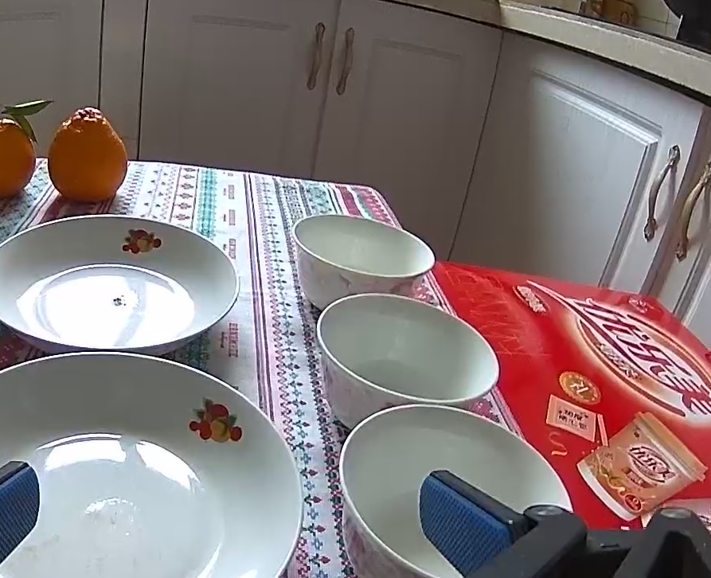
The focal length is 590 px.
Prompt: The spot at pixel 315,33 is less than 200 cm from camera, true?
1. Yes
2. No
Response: 1

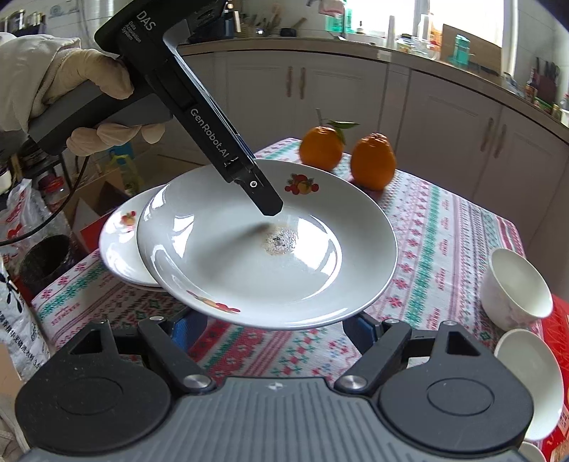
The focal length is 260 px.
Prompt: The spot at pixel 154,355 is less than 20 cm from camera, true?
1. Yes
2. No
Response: 1

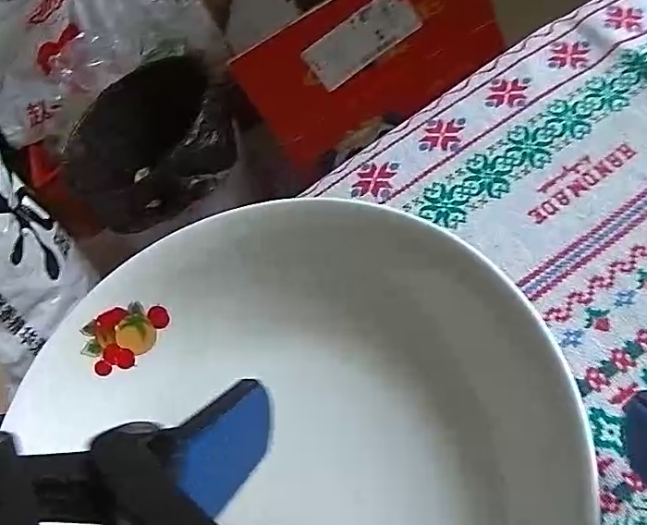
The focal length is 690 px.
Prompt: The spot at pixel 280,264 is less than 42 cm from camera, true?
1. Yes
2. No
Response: 1

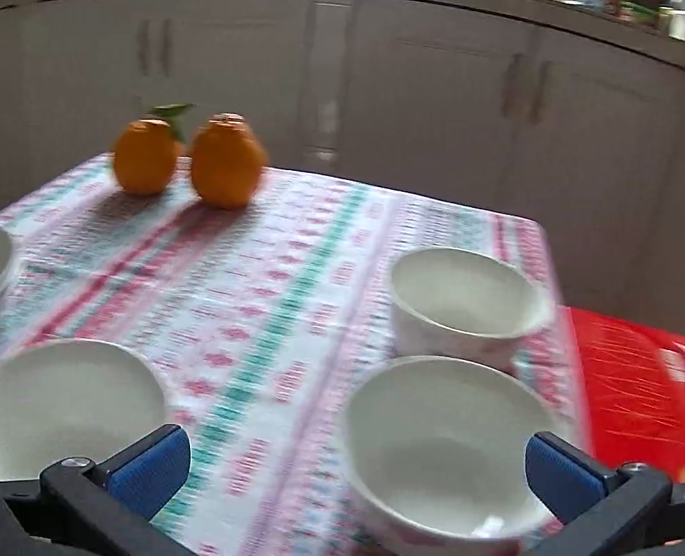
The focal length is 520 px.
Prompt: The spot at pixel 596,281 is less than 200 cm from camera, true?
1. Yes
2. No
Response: 1

